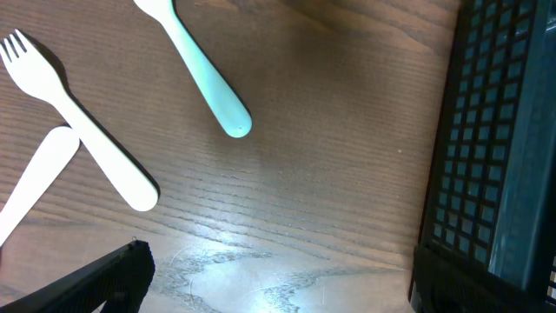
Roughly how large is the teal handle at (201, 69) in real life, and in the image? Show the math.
Real size ≈ 10.3 cm
Endpoints: (168, 19), (245, 135)
Size in the image = √((245 - 168)² + (135 - 19)²) = 139 px
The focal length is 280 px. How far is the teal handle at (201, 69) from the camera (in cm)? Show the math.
Distance = focal length × real size / size in the image = 280 × 10.3 / 139 = 20.7 cm
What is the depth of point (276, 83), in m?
0.22
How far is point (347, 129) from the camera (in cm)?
22.8
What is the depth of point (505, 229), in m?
0.16
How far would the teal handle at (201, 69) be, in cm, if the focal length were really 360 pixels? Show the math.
Distance = focal length × real size / size in the image = 360 × 10.3 / 139 = 26.7 cm
